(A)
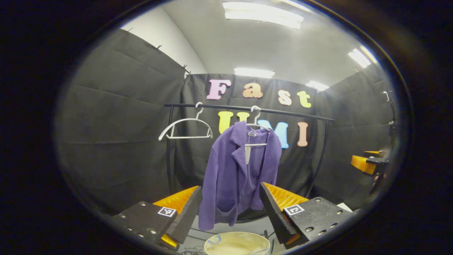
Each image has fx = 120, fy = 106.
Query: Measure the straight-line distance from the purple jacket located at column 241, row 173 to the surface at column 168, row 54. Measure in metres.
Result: 1.780
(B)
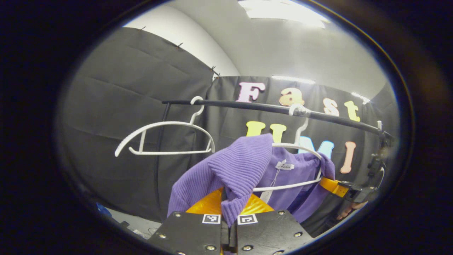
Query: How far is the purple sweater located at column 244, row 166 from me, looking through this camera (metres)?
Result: 0.117
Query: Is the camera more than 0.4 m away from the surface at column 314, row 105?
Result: Yes.
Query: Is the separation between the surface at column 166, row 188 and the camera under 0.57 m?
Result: No.
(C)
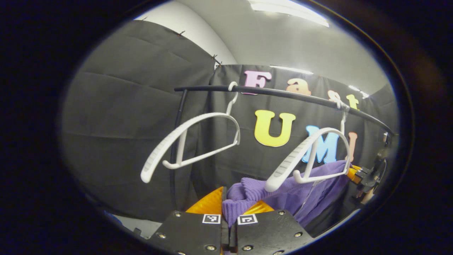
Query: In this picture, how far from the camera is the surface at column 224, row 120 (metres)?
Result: 0.948
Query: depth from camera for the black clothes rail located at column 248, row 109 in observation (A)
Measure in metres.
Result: 0.513
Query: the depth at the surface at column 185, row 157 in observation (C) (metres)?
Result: 0.899
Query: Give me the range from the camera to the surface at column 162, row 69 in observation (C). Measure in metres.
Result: 0.638
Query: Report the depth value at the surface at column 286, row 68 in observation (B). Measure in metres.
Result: 1.832
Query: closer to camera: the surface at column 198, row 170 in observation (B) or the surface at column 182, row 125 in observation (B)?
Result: surface at column 198, row 170 in observation (B)
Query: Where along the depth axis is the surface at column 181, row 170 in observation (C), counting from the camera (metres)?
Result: 0.879
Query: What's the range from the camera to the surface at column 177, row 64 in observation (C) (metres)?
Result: 0.746
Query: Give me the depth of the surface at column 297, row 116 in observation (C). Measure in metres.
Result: 0.761
